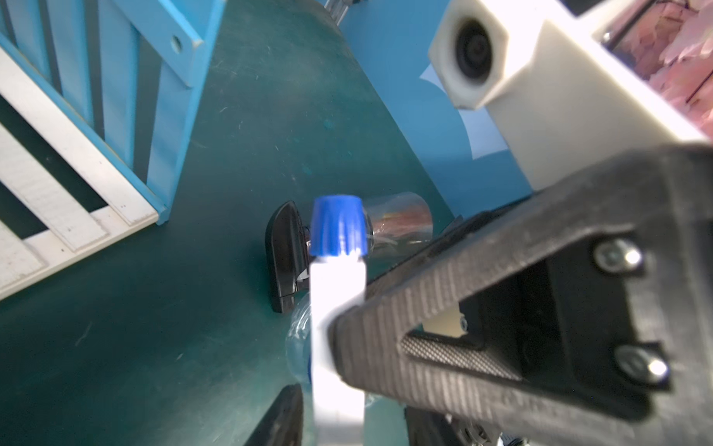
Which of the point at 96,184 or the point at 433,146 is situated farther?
the point at 433,146

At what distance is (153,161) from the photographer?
162 mm

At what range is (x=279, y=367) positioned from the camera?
0.673 feet

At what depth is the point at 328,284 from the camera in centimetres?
7.1

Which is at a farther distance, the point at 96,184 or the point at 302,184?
the point at 302,184

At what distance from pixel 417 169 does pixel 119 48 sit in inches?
17.90

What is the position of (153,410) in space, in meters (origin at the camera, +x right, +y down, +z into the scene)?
(-0.121, 0.105, 0.152)

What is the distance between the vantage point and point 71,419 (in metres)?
0.132

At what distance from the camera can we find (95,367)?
0.144 m

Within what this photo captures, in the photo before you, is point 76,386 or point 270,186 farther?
point 270,186

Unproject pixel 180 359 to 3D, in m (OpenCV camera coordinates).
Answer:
(-0.116, 0.084, 0.169)

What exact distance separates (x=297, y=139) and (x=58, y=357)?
0.865 feet

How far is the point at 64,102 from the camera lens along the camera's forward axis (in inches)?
6.85

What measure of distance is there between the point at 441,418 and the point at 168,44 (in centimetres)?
15.2

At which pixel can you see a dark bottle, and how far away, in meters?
[283, 257], 0.224 meters

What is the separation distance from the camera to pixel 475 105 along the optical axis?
0.261ft

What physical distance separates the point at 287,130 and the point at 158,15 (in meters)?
0.225

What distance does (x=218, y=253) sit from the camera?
8.26 inches
